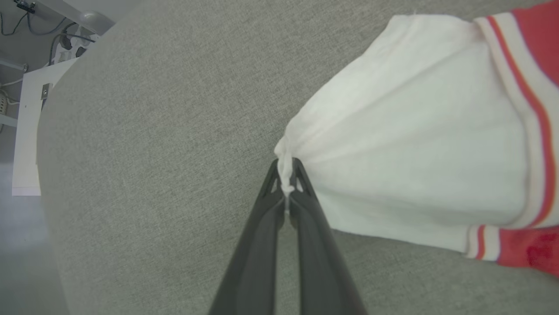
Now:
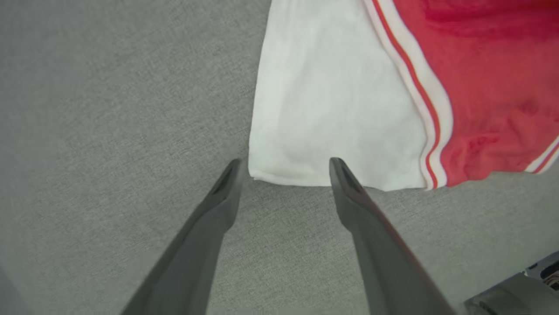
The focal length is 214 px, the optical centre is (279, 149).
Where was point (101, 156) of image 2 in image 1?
[190, 230]
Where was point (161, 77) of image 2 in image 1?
[260, 155]
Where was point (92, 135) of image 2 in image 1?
[185, 207]
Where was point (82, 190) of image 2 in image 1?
[165, 262]
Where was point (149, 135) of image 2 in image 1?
[242, 215]
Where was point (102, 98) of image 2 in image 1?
[200, 171]
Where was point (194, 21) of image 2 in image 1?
[299, 100]
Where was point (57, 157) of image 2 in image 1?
[147, 224]
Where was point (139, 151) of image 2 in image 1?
[230, 230]
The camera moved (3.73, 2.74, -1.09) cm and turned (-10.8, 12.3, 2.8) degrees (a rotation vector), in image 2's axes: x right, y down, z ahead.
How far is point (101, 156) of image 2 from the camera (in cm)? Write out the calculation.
In image 1: (190, 230)
Lens distortion: small
With the camera's turn undone = (190, 230) rotated by (10.8, -12.3, -2.8) degrees = (141, 199)
Shift in y = 199 − 156 = 43 px
Pixels from centre = 199 − 149 = 50 px
Depth = (focal length × move down − pixels from centre × move ahead) / shift = (214 × 2.74 − 50 × (-1.09)) / 43 = (586.36 − (-54.5)) / 43 = 640.86 / 43 = 14.9 cm
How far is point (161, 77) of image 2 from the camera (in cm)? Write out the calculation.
In image 1: (260, 155)
Lens distortion: small
With the camera's turn undone = (260, 155) rotated by (10.8, -12.3, -2.8) degrees = (211, 116)
Shift in x = 211 − 161 = 50 px
Pixels from centre = 211 − 279 = -68 px
Depth = (focal length × move right − pixels from centre × move ahead) / shift = (214 × 3.73 − (-68) × (-1.09)) / 50 = (798.22 − 74.12) / 50 = 724.1 / 50 = 14.5 cm
